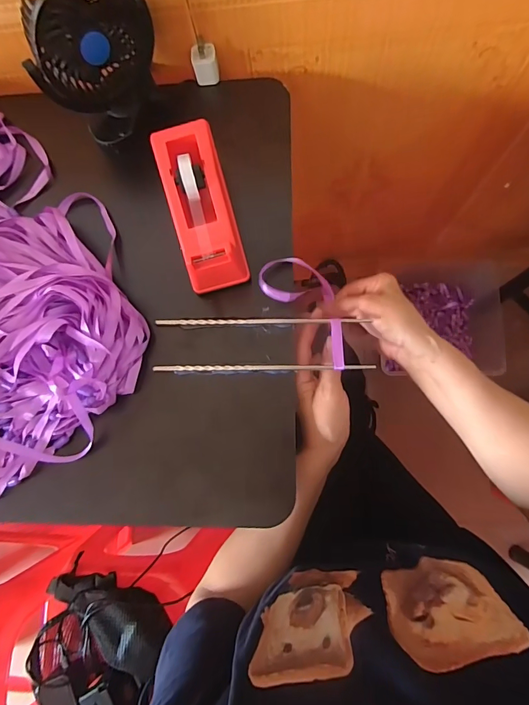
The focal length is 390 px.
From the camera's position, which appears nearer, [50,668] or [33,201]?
[33,201]

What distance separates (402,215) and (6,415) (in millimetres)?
829

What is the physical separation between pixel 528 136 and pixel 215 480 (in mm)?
691

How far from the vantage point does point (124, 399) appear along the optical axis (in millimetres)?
412

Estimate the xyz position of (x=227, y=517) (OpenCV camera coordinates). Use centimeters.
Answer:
(-3.4, 15.3, 36.4)

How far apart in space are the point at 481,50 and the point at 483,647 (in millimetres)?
593

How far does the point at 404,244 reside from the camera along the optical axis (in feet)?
3.17

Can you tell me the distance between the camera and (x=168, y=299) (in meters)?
0.43

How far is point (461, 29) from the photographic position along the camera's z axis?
1.413 ft

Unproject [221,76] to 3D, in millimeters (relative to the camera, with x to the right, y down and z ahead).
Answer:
(-52, -332, 471)

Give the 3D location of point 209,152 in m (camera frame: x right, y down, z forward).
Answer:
(-0.053, -0.191, 0.374)

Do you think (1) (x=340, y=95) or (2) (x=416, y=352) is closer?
(2) (x=416, y=352)

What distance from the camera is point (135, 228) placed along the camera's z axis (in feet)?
1.50

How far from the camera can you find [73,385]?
35.9 cm

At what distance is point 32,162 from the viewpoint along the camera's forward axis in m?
0.47

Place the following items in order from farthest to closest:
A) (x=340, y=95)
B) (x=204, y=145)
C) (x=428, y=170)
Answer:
(x=428, y=170)
(x=340, y=95)
(x=204, y=145)

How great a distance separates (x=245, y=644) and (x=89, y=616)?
461 mm

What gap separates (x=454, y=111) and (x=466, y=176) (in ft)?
0.69

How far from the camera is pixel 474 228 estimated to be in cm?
87.8

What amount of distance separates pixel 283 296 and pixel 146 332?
147 millimetres

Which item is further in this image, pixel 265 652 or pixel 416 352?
pixel 416 352

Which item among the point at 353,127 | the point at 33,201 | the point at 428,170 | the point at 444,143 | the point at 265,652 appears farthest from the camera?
the point at 428,170

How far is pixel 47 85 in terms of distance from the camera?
380mm
